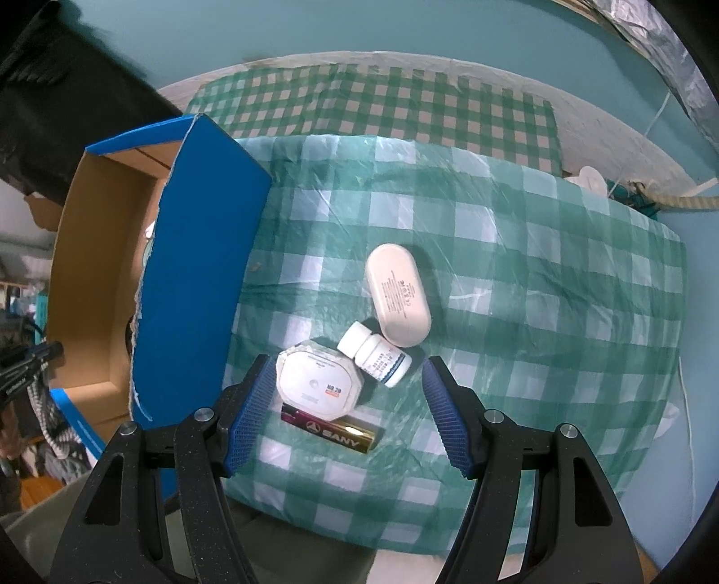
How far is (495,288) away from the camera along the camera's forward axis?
0.194 metres

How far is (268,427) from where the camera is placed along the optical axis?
22.3 centimetres

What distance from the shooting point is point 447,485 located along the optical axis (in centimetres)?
18.7

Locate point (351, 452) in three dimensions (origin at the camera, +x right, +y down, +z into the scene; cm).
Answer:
(0.3, 13.8, 20.7)

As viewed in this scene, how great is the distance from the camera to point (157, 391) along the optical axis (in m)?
0.147

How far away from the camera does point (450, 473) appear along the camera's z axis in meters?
0.188

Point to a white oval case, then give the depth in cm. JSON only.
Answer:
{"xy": [398, 294], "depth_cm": 18.4}

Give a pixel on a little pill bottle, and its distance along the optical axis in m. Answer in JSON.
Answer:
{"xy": [375, 360], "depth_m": 0.183}

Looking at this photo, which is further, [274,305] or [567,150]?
[567,150]

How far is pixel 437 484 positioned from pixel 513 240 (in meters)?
0.216

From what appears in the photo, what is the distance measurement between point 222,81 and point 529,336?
42.21 inches

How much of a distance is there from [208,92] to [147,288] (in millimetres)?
964

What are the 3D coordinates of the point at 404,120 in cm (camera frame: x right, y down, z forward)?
(13.4, -40.3, 55.9)

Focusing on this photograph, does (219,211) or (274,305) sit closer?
(219,211)

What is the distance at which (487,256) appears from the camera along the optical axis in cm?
19.7

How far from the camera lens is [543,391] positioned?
0.582 feet

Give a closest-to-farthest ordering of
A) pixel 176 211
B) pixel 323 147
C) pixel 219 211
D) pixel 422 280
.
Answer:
1. pixel 176 211
2. pixel 219 211
3. pixel 422 280
4. pixel 323 147

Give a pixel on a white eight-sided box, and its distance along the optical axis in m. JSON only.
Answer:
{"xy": [317, 382], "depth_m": 0.196}

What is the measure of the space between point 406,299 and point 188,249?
148mm

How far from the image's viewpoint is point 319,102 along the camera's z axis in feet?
1.930
